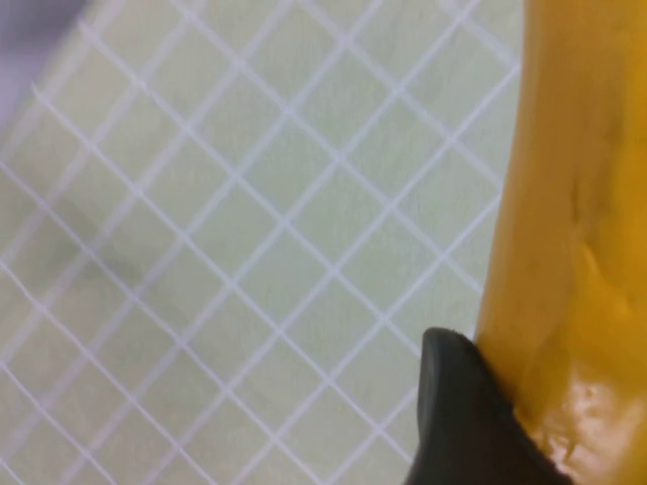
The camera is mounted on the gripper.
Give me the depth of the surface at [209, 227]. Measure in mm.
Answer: 369
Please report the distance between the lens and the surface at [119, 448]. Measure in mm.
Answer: 388
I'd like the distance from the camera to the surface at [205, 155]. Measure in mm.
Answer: 367
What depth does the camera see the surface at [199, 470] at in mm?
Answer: 378
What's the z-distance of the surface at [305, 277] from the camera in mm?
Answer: 358
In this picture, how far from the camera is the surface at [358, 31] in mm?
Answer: 344
